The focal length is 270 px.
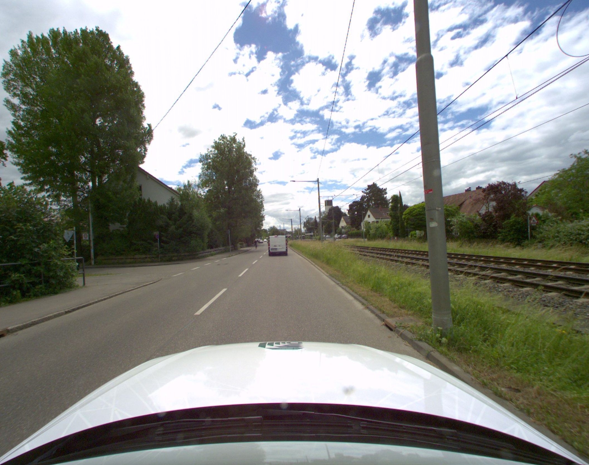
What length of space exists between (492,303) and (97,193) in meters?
30.8

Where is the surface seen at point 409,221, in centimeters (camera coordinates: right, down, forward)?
(1711, -162, 4211)

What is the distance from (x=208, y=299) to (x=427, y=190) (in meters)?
5.49

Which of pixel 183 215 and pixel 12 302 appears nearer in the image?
pixel 12 302

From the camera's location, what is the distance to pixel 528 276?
30.8 ft

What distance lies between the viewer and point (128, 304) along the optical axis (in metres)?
6.95

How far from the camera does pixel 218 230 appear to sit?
43.3 metres

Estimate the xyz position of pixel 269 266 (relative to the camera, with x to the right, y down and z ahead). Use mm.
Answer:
(-1462, 1896, 14984)

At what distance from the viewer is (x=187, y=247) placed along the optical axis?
84.9 ft

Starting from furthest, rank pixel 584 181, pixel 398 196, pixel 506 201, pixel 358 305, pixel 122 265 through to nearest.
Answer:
pixel 398 196, pixel 584 181, pixel 506 201, pixel 122 265, pixel 358 305

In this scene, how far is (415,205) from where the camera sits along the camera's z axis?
4178cm

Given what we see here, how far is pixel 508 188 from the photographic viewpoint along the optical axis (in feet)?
87.5

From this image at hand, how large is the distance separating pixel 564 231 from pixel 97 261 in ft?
126

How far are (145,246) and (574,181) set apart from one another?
48726 millimetres

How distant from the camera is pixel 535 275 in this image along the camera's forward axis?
9.35 meters

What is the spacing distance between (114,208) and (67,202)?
463 centimetres

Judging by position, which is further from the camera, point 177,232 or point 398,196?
point 398,196

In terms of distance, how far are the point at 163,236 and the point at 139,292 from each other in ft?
62.5

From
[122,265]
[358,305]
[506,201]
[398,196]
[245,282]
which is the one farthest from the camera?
[398,196]

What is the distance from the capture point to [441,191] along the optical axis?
13.1ft

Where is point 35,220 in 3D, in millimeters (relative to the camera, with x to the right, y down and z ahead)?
(-8887, -397, 8647)

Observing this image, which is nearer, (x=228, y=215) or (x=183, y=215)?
(x=183, y=215)

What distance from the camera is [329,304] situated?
6226mm
